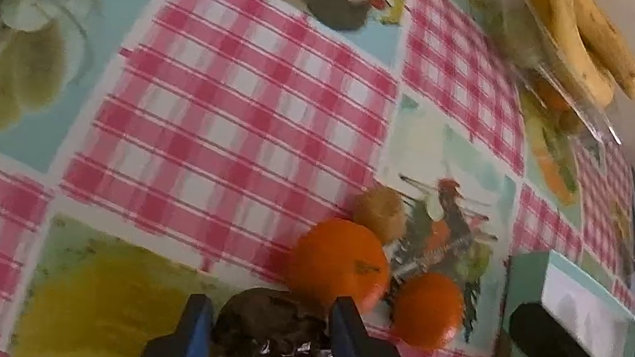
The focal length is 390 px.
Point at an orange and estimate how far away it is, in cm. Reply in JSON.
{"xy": [335, 261], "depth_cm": 13.4}
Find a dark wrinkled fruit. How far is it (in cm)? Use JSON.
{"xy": [268, 342], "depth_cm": 11.1}
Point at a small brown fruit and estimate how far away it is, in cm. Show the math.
Position in the image: (378, 209)
Endpoints: (361, 194), (404, 230)
Size in the image = sqrt((404 - 361)**2 + (230 - 194)**2) = 56 px
Actual size ~ 2.4 cm
Depth = focal length * actual size / size in the image = 390 * 2.4 / 56 = 16.7 cm
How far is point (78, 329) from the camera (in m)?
0.120
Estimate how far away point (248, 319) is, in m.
0.116
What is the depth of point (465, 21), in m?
0.256
